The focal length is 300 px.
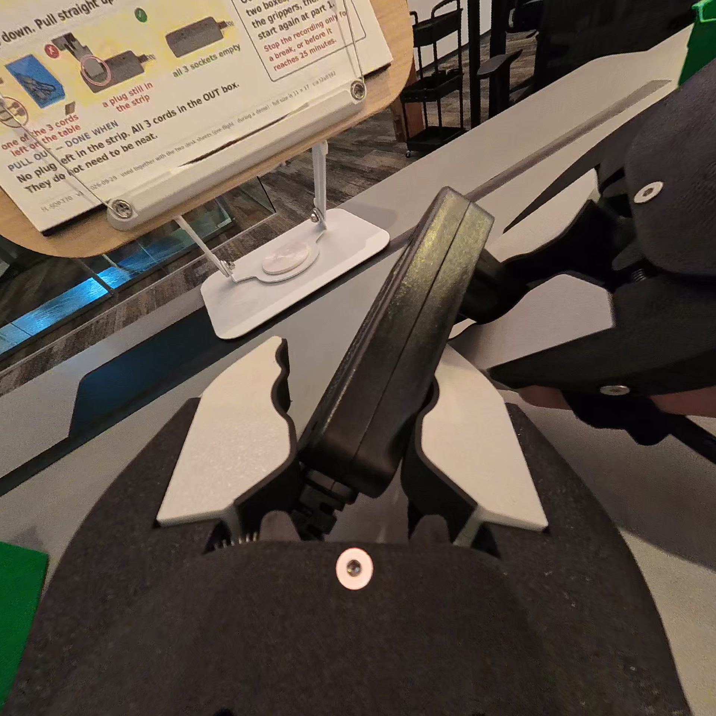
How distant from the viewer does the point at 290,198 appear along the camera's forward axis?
2634 mm

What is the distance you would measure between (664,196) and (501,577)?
98 mm

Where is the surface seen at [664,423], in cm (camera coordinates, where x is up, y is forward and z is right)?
(-2.0, 9.4, 9.6)

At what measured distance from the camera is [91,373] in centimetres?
35.4

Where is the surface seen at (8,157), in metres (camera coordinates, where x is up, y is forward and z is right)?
(0.123, 0.184, -0.215)

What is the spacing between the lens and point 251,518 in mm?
66

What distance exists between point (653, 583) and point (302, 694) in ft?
0.530

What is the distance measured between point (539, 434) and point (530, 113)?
1.937ft

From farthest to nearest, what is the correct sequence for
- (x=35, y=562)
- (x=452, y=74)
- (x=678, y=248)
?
(x=452, y=74) → (x=35, y=562) → (x=678, y=248)

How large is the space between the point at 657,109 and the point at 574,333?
7.8 centimetres

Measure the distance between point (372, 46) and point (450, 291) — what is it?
0.253 m

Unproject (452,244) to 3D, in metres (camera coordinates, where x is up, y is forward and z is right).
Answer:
(0.041, 0.109, 0.035)

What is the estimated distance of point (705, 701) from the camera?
103mm

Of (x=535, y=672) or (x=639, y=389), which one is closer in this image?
(x=535, y=672)

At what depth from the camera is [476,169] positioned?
15.64 inches

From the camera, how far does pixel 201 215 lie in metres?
3.030

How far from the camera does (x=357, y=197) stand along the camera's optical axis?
45.2 centimetres

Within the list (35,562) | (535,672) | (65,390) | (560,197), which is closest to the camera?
(535,672)

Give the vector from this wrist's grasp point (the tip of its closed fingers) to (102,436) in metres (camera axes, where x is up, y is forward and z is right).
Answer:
(-0.082, 0.134, -0.236)

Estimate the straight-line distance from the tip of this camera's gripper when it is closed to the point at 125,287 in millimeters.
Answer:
3131

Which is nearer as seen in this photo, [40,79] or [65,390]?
[40,79]

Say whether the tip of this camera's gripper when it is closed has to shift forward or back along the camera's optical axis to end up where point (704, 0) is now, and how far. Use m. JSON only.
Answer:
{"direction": "forward", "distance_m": 0.092}

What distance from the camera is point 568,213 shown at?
0.354 feet

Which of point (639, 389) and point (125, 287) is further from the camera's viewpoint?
point (125, 287)

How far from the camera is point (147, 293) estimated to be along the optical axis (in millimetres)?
2311

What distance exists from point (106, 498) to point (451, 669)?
7.0cm

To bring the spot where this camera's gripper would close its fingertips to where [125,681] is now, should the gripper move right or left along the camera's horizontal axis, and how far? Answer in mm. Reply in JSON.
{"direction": "left", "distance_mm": 29}
